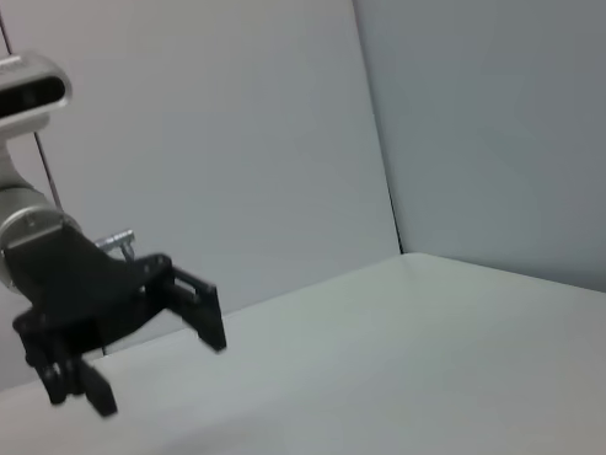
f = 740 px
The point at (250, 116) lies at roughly 90.3 centimetres from the camera.
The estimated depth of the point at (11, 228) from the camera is 45.3 centimetres.
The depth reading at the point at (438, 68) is 83.6 centimetres.
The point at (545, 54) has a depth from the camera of 69.4 centimetres.
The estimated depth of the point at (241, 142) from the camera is 90.3 centimetres.
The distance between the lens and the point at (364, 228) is 98.1 centimetres.
